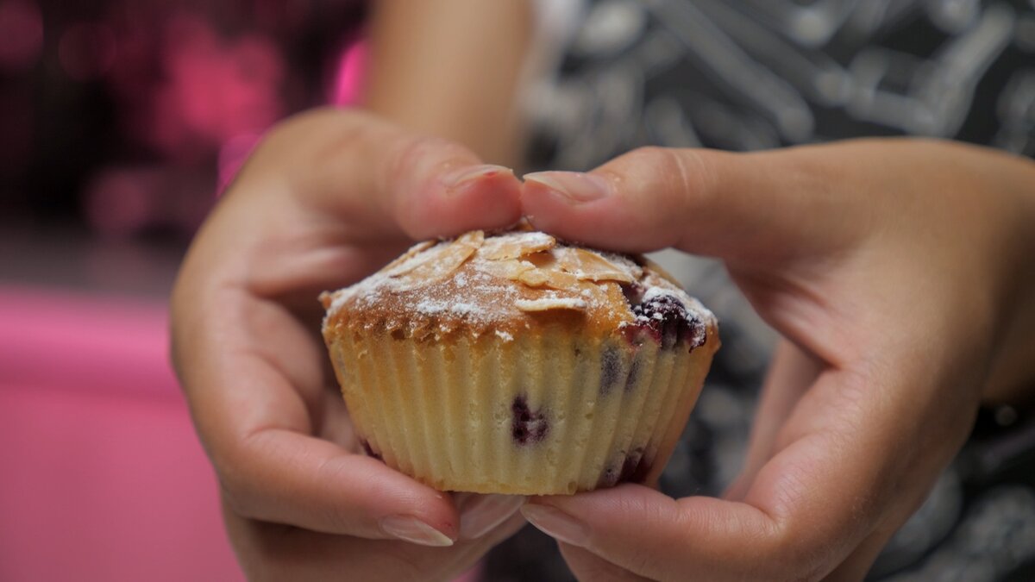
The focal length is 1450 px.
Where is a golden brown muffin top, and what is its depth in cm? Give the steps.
Position in the image: (504, 289)
Edge pixels: (321, 295), (697, 302)
Apparent size = sqrt((697 - 321)^2 + (302 - 295)^2) = 376 px
Actual size: about 6.6 cm
Distance from the camera = focal length * actual size / apparent size = 1450 * 6.6 / 376 = 25.5 cm
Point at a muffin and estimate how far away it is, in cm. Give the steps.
Position in the image: (519, 364)
Edge pixels: (330, 354), (705, 370)
Apparent size = sqrt((705 - 330)^2 + (370 - 354)^2) = 375 px
Actual size: about 6.6 cm
Distance from the camera = focal length * actual size / apparent size = 1450 * 6.6 / 375 = 25.5 cm
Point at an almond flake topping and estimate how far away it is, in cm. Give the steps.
Position in the image: (436, 261)
Edge pixels: (398, 279), (485, 237)
Apparent size = sqrt((485 - 398)^2 + (279 - 237)^2) = 97 px
Actual size: about 1.8 cm
Distance from the camera = focal length * actual size / apparent size = 1450 * 1.8 / 97 = 26.9 cm
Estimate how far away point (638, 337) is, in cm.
25.0
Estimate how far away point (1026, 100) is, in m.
0.344
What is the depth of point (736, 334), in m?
0.366
